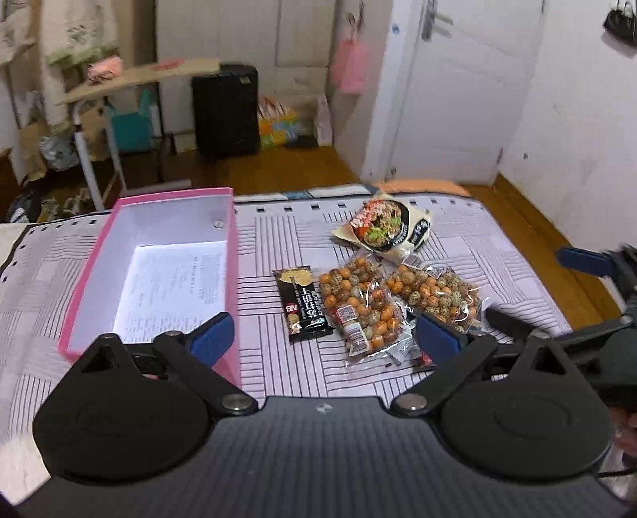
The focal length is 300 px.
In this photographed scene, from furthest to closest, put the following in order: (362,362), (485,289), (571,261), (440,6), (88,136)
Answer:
(88,136) → (440,6) → (485,289) → (362,362) → (571,261)

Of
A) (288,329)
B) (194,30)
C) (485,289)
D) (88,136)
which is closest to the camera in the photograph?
(288,329)

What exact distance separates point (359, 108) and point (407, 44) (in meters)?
0.431

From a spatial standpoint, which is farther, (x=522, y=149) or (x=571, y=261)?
(x=522, y=149)

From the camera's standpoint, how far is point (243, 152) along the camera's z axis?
1.620 meters

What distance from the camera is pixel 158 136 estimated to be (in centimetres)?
138.6

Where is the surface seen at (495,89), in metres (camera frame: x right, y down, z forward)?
(0.963, -0.875, 1.280)

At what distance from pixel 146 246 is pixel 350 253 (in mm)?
368

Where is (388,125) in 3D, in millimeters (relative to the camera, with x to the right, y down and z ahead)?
(324, -590, 1344)

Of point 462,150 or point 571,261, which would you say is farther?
point 462,150

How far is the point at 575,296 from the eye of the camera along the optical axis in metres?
1.112

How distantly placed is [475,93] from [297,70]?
1.041 metres

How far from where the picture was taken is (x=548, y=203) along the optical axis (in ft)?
4.497

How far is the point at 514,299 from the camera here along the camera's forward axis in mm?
456

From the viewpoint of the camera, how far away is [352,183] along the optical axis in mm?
1545

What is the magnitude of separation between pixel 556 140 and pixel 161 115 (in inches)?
85.41

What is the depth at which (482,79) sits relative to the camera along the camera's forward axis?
4.039ft

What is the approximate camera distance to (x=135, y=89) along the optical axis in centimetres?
130.8

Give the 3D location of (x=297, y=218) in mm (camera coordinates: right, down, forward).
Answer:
(-47, -54, 570)

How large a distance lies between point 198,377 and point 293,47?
1.854 meters

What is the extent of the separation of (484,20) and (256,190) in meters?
1.476

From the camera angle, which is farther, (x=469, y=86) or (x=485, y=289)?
(x=469, y=86)

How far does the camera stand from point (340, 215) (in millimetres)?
586
